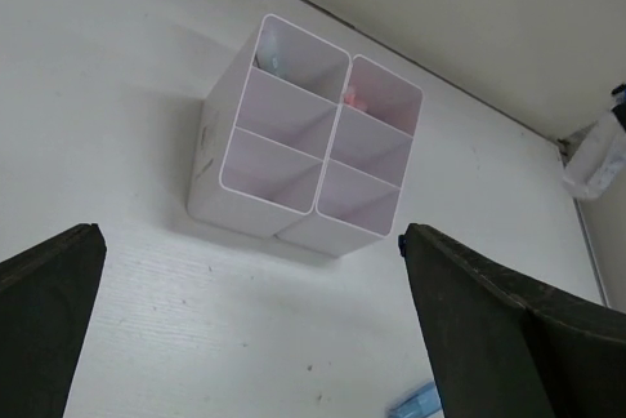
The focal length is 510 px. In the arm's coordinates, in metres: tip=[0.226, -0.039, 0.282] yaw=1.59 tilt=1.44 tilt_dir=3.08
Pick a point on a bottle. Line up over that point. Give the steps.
Bottle: pixel (606, 151)
Spot straight below the gripper: (64, 372)
Error right in the picture ≈ 0.312 m
Error up in the picture ≈ 0.143 m
Picture right, in the arm's axes = (cos(yaw), sin(yaw)) = (cos(1.59), sin(1.59)) = (-0.019, 1.000)
Picture up, in the arm's axes = (-sin(yaw), cos(yaw)) = (-1.000, -0.019)
Move = error right · picture right + error up · picture up = 0.312 · (-0.019, 1.000) + 0.143 · (-1.000, -0.019) = (-0.149, 0.309) m
New position = tip + move = (0.226, -0.039) + (-0.149, 0.309) = (0.077, 0.270) m
Distance to move = √((-0.149)² + 0.309²) = 0.343 m
Lined up to begin with (within 0.02 m)? 0.343 ≥ 0.02, so no
